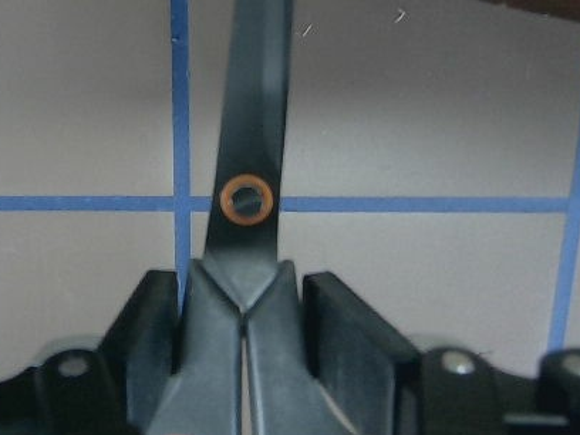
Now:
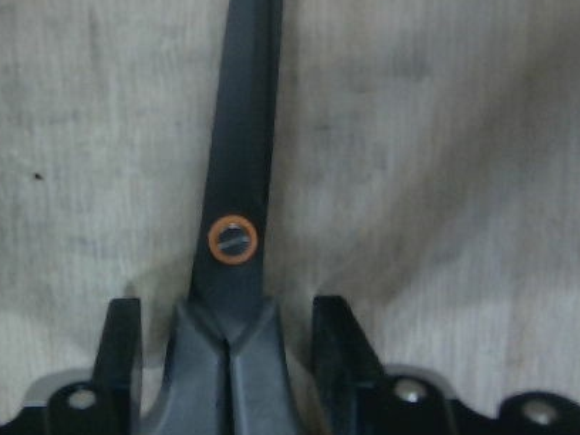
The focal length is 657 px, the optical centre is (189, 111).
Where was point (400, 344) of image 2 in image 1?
out of view
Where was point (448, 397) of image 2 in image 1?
on the gripper
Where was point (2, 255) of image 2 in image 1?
out of view
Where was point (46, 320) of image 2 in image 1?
out of view
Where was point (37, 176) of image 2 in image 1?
out of view
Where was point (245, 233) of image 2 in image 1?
moved
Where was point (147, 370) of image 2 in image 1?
out of view
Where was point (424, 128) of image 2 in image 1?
out of view
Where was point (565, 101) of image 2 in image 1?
out of view
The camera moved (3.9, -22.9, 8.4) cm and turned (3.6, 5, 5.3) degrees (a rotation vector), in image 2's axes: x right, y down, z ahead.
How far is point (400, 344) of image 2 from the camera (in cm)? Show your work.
Match in image 1: out of view, so can't triangulate
Estimated depth ≈ 15.0 cm
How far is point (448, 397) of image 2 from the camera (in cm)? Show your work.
Match in image 1: it moves with the camera, so can't triangulate
Estimated depth ≈ 10.2 cm
